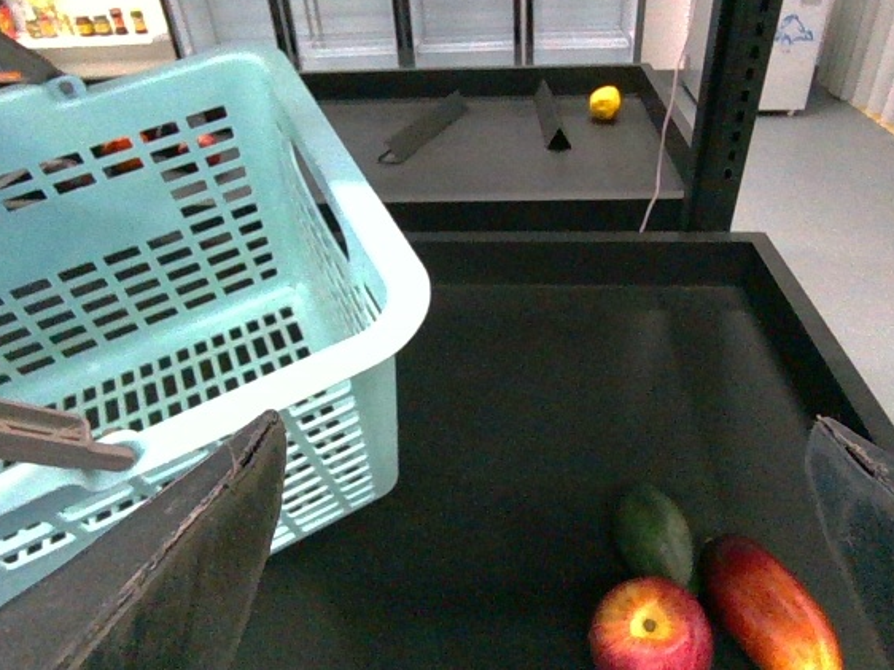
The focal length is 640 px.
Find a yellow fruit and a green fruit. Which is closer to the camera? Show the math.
Yellow fruit: at (605, 104), depth ≈ 135.3 cm
Green fruit: at (656, 532), depth ≈ 48.8 cm
Comparison: 48.8 < 135.3
Closer to the camera: green fruit
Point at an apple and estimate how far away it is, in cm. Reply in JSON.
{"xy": [648, 627], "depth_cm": 41.0}
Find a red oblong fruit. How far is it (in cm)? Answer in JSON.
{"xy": [773, 607], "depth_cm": 43.2}
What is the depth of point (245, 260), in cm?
48.8
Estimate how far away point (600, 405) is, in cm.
67.3
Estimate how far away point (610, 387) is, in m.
0.697
